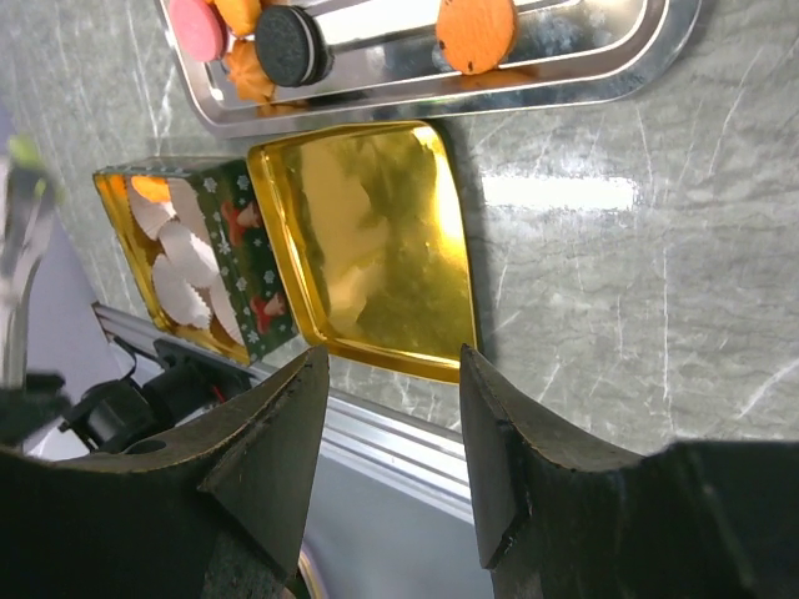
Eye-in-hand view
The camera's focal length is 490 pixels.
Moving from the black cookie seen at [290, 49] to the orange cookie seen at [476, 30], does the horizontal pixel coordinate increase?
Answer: yes
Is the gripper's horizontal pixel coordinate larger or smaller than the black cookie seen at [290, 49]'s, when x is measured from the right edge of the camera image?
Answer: smaller
